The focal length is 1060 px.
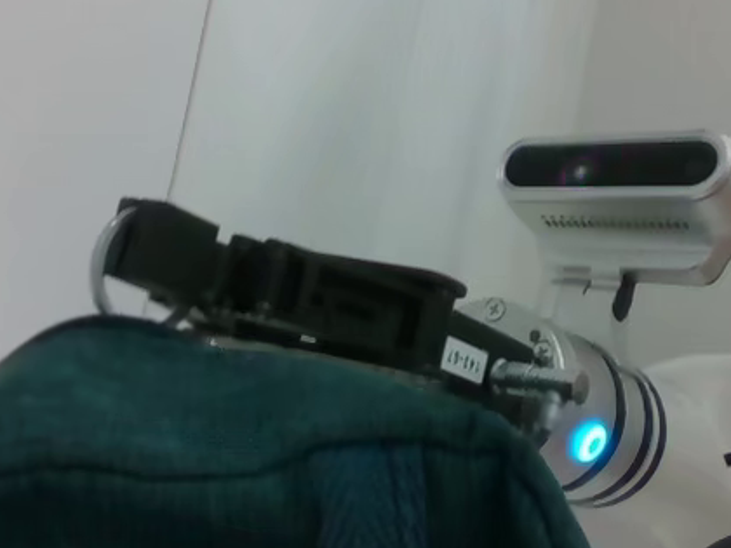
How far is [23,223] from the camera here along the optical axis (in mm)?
618

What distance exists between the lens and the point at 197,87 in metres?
0.755

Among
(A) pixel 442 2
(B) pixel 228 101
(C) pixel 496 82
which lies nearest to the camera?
(B) pixel 228 101

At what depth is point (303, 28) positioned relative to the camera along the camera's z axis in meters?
0.880

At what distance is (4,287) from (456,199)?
2.510 feet

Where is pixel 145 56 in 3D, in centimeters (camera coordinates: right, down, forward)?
(-14.4, -14.2, 69.3)

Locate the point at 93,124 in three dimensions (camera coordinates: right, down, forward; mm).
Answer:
(-169, -93, 658)

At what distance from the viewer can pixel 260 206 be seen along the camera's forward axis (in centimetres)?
86.5

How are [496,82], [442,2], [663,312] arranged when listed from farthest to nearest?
[663,312], [496,82], [442,2]

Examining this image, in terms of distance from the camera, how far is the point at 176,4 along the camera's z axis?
0.715m

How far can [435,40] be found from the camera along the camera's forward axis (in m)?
1.152

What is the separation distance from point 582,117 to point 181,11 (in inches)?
47.01

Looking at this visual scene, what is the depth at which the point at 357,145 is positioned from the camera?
101.6 centimetres

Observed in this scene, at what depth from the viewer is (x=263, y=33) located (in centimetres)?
82.4

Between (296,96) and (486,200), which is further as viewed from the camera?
(486,200)

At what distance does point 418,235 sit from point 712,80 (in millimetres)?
774

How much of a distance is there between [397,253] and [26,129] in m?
0.597

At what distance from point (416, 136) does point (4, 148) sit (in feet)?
2.019

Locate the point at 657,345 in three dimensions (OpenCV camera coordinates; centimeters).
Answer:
(47.1, 11.6, 172.1)

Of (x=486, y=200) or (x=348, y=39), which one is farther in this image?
(x=486, y=200)

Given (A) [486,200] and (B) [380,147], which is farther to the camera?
(A) [486,200]

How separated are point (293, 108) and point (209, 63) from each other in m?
0.136

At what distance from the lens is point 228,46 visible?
78.3 centimetres
